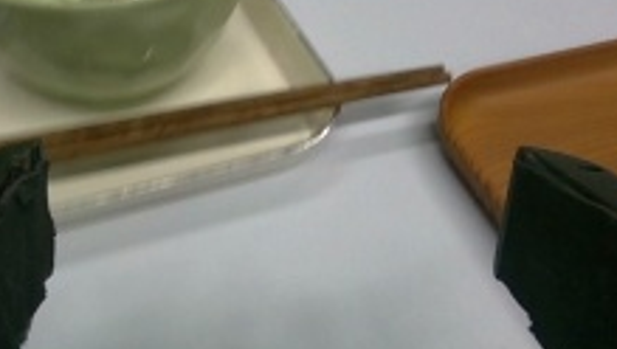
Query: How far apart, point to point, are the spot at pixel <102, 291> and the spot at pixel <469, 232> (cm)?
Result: 12.5 centimeters
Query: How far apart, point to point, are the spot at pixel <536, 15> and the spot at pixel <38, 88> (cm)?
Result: 23.5 centimeters
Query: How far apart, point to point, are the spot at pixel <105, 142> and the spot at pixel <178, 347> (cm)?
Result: 7.1 centimeters
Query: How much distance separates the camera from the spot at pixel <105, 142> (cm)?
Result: 19.7 centimeters
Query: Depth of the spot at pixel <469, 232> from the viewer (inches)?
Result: 8.7 inches
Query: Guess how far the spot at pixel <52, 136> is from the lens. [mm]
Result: 194 millimeters
